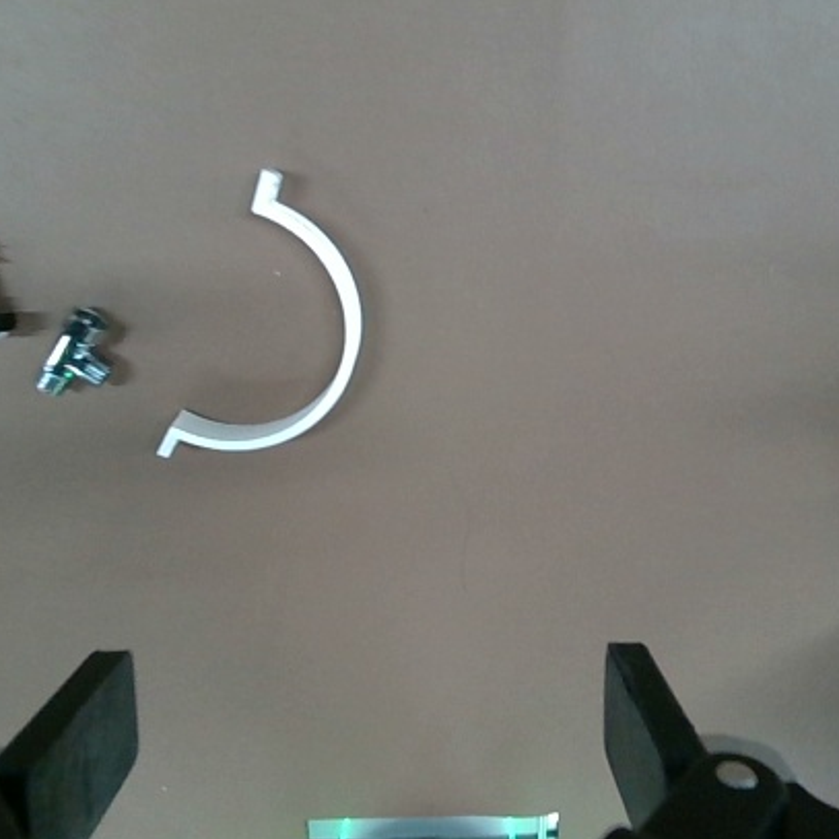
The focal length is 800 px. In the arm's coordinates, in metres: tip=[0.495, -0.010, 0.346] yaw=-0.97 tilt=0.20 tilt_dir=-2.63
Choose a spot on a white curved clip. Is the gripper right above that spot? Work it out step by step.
White curved clip: pixel (192, 427)
Spot straight below the gripper: (417, 303)
Gap right in the picture ≈ -0.147 m
Gap up in the picture ≈ -0.078 m
Picture right, in the arm's axes = (cos(yaw), sin(yaw)) = (cos(-0.97), sin(-0.97)) = (0.565, -0.825)
Picture up, in the arm's axes = (-sin(yaw), cos(yaw)) = (0.825, 0.565)
Move = gap right × picture right + gap up × picture up = -0.147 × (0.565, -0.825) + (-0.078) × (0.825, 0.565) = (-0.147, 0.077) m
New position = tip + move = (0.495, -0.010) + (-0.147, 0.077) = (0.348, 0.067) m
Distance to move = √((-0.147)² + 0.077²) = 0.166 m
Lined up (within 0.02 m)? 0.166 ≥ 0.02, so no
